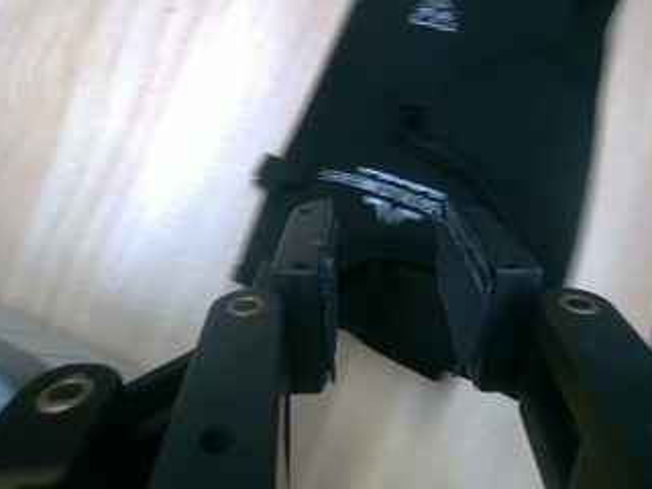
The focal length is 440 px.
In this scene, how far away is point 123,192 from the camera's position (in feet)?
0.590

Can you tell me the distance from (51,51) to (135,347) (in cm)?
13.2

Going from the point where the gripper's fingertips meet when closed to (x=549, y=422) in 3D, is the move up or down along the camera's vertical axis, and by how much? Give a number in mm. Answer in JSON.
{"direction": "down", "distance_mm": 34}

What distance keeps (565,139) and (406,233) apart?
0.078 meters

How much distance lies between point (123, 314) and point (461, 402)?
0.128 m

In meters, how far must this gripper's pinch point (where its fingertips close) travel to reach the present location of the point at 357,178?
0.048

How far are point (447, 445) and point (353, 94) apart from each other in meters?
0.132

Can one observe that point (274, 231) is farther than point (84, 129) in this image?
No

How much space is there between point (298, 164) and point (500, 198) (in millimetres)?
74

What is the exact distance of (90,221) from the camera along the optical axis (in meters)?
0.178

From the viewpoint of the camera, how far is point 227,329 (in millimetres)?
70

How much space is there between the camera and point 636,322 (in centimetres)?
16.1

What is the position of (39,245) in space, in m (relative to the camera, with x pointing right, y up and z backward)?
(-0.109, 0.000, -0.176)

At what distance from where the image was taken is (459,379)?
159 millimetres

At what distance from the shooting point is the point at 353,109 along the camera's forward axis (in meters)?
0.162

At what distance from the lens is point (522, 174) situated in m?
0.157

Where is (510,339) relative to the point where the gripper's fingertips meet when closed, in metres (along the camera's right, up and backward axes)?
(0.021, -0.022, 0.027)

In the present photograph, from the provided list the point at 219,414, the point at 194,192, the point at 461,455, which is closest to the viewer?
the point at 219,414

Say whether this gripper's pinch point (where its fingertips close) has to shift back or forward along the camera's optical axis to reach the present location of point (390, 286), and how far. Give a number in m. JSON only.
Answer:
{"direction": "forward", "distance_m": 0.035}

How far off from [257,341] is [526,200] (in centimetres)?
12.6

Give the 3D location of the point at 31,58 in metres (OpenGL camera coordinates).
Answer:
(-0.124, 0.079, -0.196)

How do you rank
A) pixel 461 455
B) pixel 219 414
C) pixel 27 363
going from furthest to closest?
1. pixel 461 455
2. pixel 27 363
3. pixel 219 414

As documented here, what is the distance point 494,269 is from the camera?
0.252 ft

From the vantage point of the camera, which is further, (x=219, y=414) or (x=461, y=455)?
(x=461, y=455)

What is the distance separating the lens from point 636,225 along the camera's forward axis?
0.553ft

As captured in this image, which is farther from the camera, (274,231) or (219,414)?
(274,231)

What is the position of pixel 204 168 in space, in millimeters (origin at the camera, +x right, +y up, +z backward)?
(-48, 31, -181)
